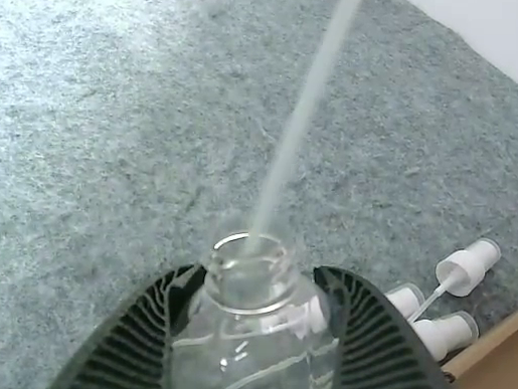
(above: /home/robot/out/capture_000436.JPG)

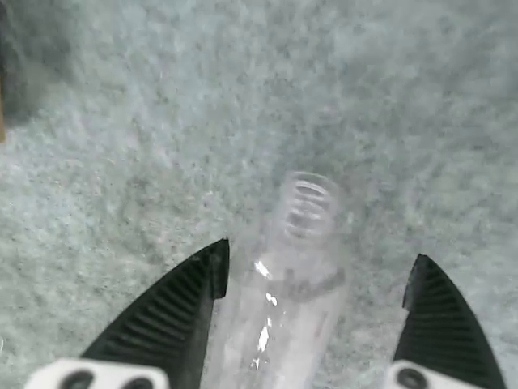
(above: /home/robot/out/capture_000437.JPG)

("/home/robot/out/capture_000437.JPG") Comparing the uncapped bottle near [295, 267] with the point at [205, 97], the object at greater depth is the uncapped bottle near [295, 267].
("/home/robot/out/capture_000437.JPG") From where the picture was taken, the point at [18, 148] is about 14 centimetres away.
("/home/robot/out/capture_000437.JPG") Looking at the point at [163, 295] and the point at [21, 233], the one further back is the point at [21, 233].
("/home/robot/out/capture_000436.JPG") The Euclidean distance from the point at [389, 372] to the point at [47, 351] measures 19 centimetres.
